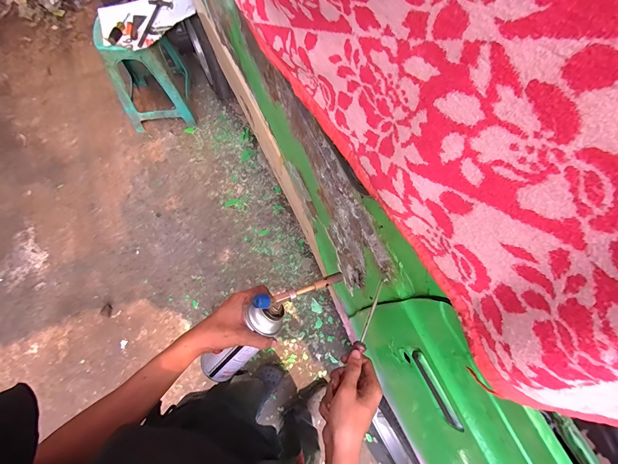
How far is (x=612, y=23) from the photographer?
17.6 cm

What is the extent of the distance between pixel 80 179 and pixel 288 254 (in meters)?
1.115

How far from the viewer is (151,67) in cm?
129.2

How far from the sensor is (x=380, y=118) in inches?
15.11

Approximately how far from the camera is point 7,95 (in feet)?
5.301

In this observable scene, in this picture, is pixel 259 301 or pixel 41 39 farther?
pixel 41 39

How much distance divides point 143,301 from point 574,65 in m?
1.522

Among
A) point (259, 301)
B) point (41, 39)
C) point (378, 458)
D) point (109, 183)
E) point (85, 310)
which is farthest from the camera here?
point (41, 39)

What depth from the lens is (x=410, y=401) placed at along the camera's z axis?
112.2 cm

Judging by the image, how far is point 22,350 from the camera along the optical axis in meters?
1.252

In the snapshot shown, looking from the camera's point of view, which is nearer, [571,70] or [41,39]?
[571,70]

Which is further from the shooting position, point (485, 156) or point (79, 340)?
point (79, 340)

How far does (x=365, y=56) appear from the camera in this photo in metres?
0.360

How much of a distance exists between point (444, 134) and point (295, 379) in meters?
1.222

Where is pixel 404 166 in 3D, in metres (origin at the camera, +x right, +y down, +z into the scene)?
(0.112, -0.077, 0.359)

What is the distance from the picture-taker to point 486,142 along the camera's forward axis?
0.868 ft

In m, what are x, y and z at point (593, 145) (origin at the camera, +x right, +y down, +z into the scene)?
(0.189, -0.057, 0.205)

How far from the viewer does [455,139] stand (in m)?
0.288

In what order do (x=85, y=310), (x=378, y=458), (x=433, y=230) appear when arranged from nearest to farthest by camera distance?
(x=433, y=230) < (x=378, y=458) < (x=85, y=310)

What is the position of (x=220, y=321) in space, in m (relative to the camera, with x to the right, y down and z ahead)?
(-0.128, 0.128, 0.438)

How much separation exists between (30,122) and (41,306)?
3.292 feet

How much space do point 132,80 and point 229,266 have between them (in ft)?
3.779

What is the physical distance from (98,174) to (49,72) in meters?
0.708
